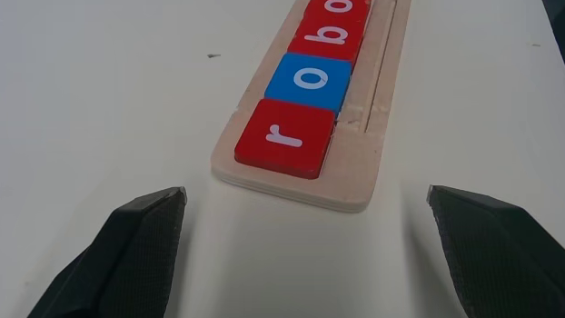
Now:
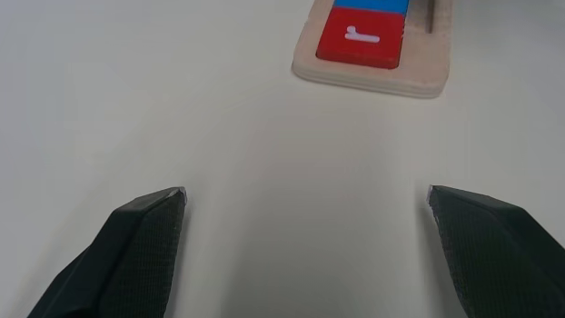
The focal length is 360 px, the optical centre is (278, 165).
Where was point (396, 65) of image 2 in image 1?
[317, 175]
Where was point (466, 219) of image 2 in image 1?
on the gripper
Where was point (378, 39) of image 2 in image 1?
[300, 143]
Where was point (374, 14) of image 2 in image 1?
[303, 110]
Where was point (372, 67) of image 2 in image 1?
[292, 176]
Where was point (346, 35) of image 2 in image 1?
[267, 136]
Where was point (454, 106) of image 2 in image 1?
[380, 224]
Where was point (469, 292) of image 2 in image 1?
on the gripper
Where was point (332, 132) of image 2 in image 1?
[239, 251]
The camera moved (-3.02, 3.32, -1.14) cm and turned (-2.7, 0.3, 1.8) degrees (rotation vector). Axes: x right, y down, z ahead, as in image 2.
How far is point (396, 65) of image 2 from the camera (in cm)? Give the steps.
In image 1: (317, 175)
Lens distortion: small
Without the rotation = (317, 175) rotated by (2.7, -0.3, -1.8) degrees = (315, 157)
Disparity in y = 157 − 65 = 92 px
Pixels from centre = 157 − 165 = -8 px
Depth = (focal length × move down − pixels from centre × move ahead) ÷ disparity = (360 × 3.32 − (-8) × (-1.14)) ÷ 92 = (1195.2 − 9.12) ÷ 92 = 1186.08 ÷ 92 = 12.9 cm
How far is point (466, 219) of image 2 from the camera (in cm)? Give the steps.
In image 1: it moves with the camera, so can't triangulate
Depth ≈ 8.4 cm
